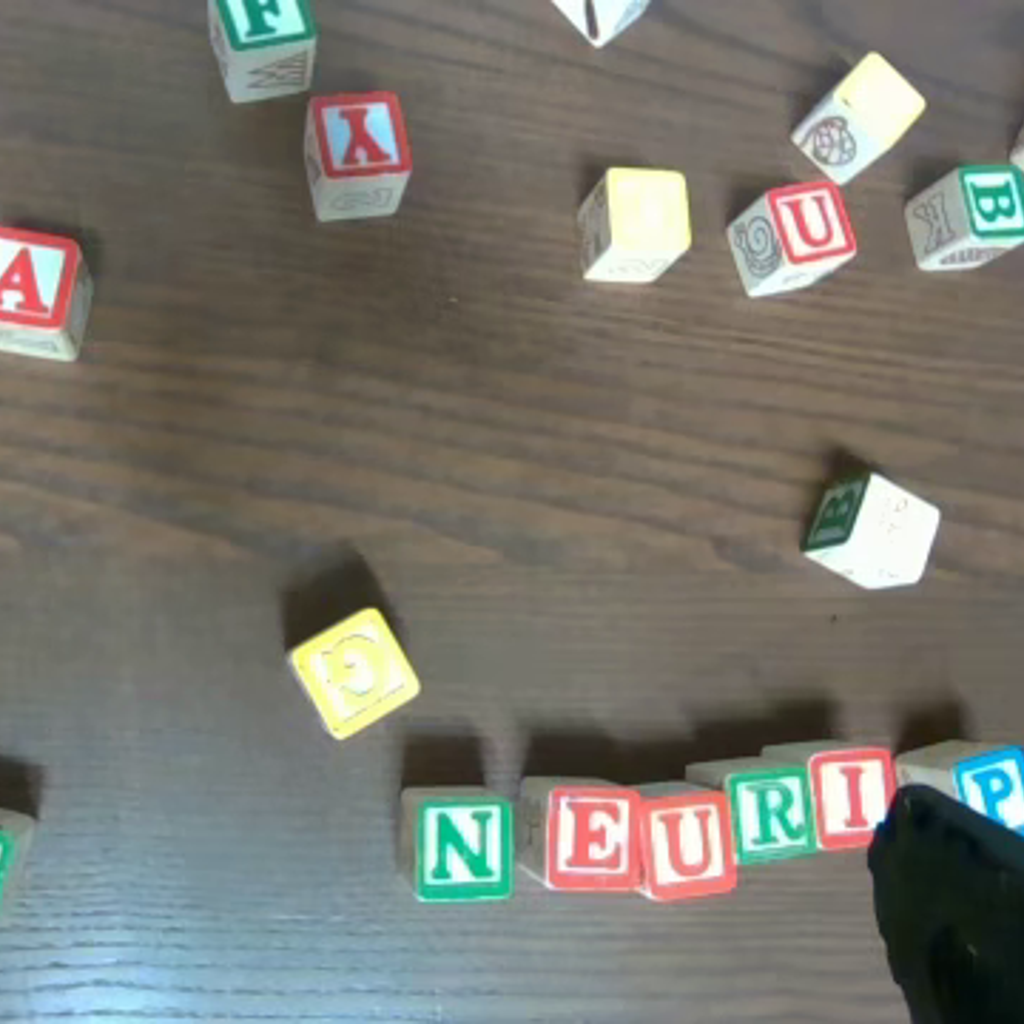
Counting objects from the left edge of the photo, would the yellow-sided cube near <351, 667> be counted before the yellow block near <877, 95>?
Options: no | yes
yes
Is the yellow block near <877, 95> closer to the image's left edge than to its right edge?
Options: yes | no
no
